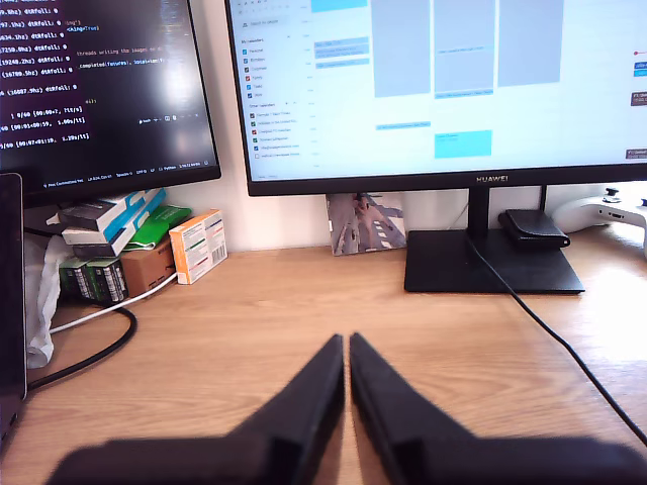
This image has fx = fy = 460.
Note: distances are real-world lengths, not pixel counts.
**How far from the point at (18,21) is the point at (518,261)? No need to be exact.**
Around 59 cm, point to point.

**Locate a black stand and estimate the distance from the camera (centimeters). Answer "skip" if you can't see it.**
(493,274), 51 cm

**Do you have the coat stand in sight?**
No.

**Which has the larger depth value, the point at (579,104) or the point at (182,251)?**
Probably the point at (182,251).

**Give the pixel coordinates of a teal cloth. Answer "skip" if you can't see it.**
skip

